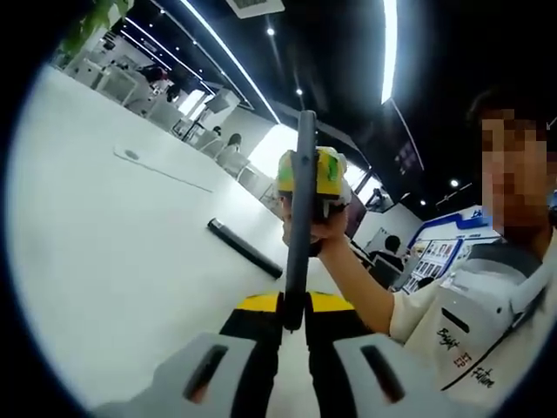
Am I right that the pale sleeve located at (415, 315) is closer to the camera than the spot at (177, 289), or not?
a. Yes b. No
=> b
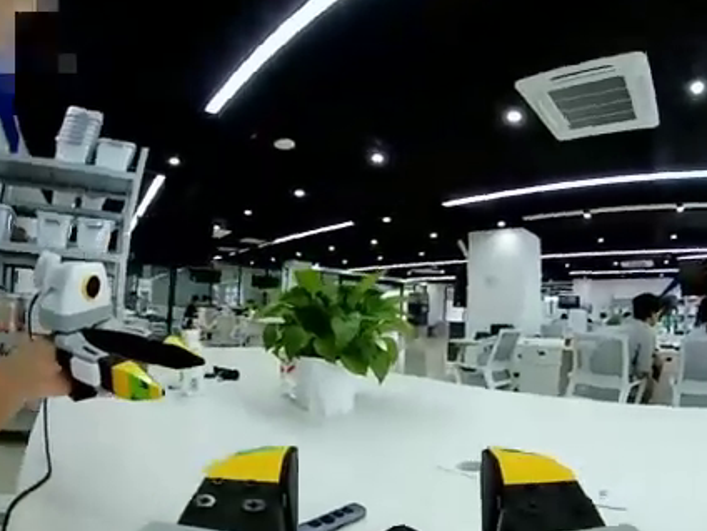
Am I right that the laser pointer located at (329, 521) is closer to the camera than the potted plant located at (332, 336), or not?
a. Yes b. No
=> a
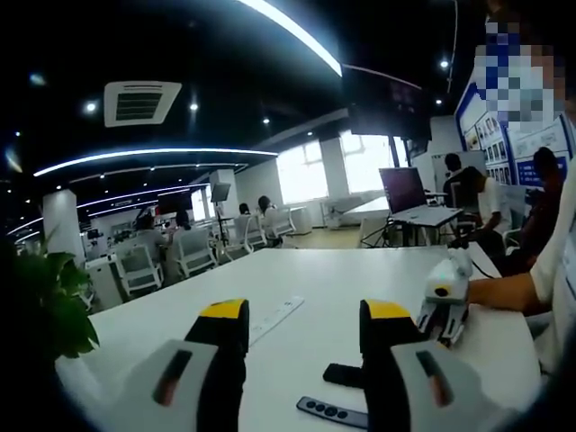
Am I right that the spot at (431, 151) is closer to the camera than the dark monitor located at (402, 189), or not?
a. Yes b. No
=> b
